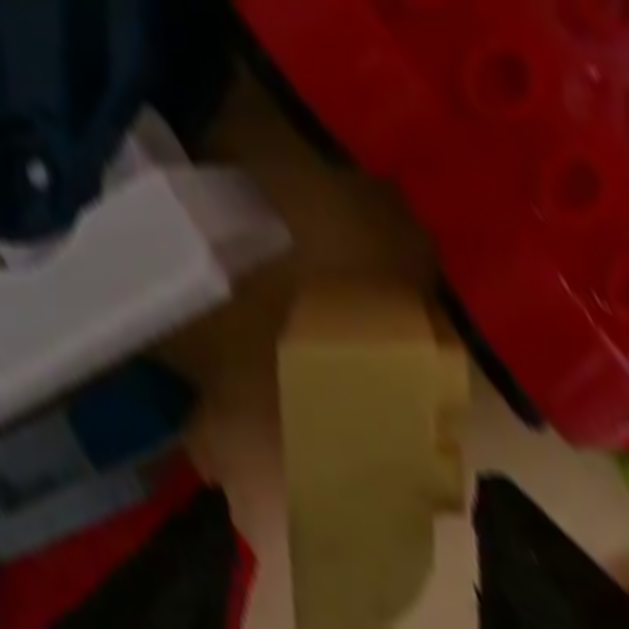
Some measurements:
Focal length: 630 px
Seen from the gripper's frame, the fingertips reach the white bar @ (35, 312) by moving 3.5 centimetres to the left, 4.0 centimetres up and 0.9 centimetres back.
